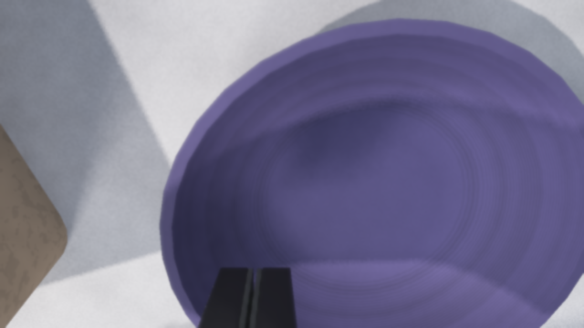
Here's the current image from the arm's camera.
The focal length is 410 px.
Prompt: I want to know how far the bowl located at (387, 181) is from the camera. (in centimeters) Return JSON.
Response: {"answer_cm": 12.3}

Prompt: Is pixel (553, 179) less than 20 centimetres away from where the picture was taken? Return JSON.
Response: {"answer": true}

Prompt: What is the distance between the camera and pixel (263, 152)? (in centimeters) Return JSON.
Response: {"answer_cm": 11.5}

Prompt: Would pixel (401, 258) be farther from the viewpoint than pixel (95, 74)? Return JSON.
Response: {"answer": true}

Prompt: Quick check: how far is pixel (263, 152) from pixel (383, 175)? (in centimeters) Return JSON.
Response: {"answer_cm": 3.7}

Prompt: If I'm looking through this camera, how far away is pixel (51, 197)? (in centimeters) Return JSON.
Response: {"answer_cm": 12.7}

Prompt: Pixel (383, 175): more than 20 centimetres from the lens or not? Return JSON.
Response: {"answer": false}

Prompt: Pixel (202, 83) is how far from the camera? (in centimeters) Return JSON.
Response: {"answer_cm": 11.4}

